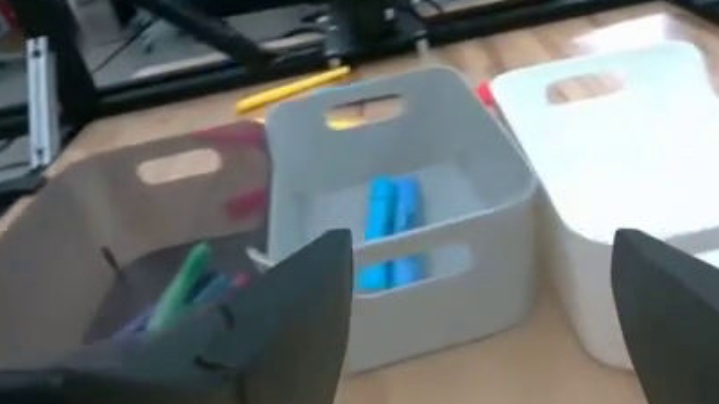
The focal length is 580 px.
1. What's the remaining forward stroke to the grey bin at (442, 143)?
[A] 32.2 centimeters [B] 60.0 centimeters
[A]
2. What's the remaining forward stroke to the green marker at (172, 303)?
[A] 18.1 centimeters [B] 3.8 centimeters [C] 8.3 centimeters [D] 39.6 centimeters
[A]
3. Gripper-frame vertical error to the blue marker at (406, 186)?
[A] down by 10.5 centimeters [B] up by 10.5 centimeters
[A]
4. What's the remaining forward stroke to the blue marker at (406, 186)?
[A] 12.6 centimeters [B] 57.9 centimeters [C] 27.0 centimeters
[C]
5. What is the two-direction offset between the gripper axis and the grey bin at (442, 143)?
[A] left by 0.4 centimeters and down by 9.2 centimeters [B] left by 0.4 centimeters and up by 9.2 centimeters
[A]
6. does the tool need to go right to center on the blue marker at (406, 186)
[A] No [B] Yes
[A]
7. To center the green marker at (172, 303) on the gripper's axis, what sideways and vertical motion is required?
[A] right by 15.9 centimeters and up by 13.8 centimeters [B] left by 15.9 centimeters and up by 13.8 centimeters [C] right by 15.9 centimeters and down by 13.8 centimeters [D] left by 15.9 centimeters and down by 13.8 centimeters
[D]
